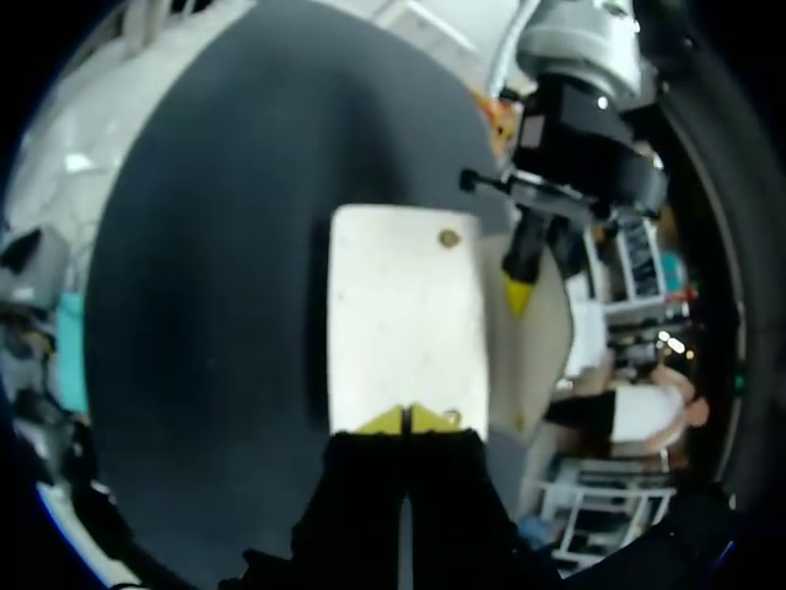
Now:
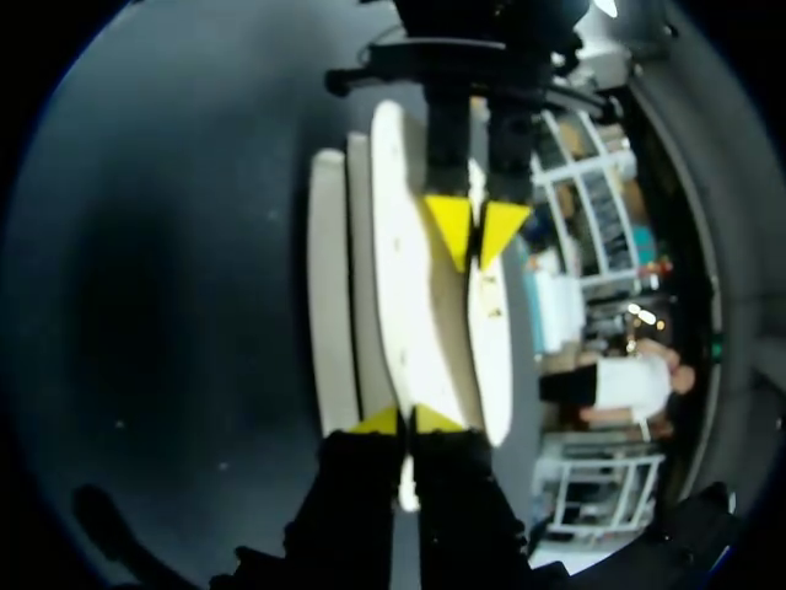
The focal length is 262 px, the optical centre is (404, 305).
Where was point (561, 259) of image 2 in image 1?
[591, 284]
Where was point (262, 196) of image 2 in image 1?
[306, 245]
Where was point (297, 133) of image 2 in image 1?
[328, 199]
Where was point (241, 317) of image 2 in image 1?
[292, 315]
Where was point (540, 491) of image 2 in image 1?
[551, 516]
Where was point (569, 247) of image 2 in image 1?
[598, 272]
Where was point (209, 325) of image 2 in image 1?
[274, 317]
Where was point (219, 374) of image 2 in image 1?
[276, 344]
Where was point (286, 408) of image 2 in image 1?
[311, 369]
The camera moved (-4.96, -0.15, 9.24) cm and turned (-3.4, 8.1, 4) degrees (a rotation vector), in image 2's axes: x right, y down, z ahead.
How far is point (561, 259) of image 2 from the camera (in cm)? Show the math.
Match in image 1: (591, 284)
Lens distortion: too large to triangulate
Estimated depth ≈ 251.2 cm
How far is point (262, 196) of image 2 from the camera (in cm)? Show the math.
Match in image 1: (306, 245)
Lens distortion: too large to triangulate
Estimated depth ≈ 12.2 cm
